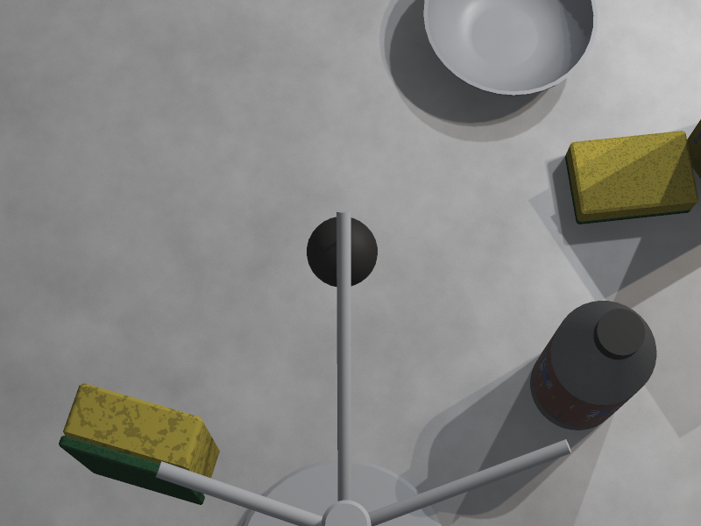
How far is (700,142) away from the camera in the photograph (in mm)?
1028

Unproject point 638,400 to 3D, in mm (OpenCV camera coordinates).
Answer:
(213, 101, 1011)

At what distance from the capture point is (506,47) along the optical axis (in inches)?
42.77

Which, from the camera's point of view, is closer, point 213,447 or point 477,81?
point 213,447

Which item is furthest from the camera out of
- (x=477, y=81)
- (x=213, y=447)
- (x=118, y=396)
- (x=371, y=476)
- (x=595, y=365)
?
(x=477, y=81)

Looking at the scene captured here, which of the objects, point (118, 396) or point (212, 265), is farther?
point (212, 265)

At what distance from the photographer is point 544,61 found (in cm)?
108.1

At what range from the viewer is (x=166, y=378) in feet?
3.32

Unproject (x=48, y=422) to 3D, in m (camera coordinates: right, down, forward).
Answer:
(-0.221, 0.117, 1.001)

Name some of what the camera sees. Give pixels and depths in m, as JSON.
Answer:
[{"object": "ball", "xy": [327, 252], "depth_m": 0.748}, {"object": "sponge", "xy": [137, 440], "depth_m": 0.730}]

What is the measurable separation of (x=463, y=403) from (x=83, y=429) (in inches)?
14.10

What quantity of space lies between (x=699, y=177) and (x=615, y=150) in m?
0.08

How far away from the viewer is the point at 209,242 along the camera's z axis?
1042mm

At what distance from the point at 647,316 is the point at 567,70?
0.647 ft

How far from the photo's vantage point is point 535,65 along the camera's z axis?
108.2cm

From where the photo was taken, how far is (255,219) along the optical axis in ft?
3.44

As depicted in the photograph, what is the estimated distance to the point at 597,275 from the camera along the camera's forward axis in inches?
40.87

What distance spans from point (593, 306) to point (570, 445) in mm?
144
